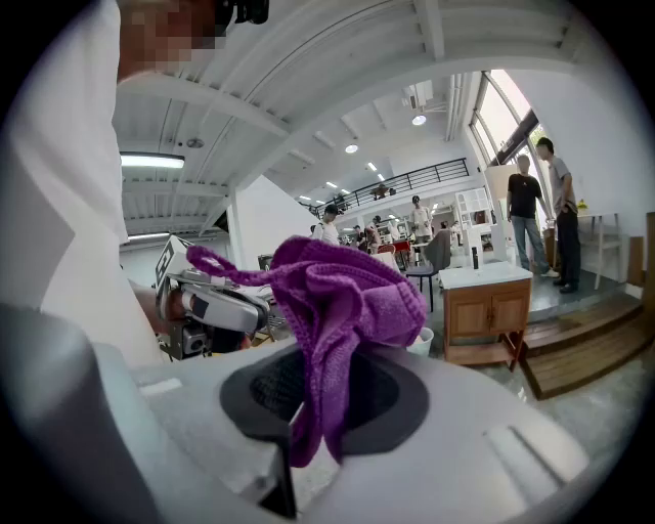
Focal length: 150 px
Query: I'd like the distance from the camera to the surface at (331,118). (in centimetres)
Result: 148cm
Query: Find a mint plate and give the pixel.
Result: not in view
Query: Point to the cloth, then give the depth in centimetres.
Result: (348,298), 7cm
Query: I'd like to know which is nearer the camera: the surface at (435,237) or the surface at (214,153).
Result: the surface at (435,237)
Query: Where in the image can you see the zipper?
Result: not visible
